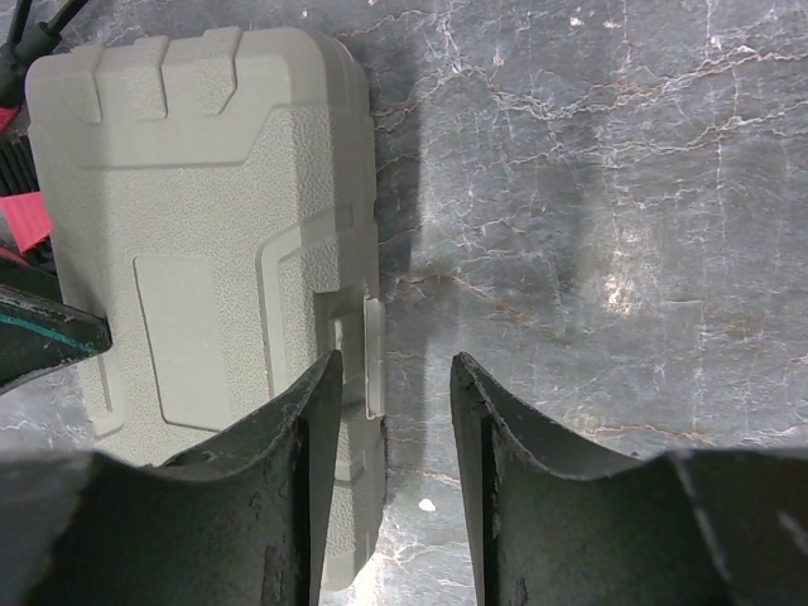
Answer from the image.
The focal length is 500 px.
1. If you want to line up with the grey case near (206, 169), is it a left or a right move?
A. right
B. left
B
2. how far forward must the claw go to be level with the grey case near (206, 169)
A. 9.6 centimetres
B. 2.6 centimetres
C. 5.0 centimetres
C
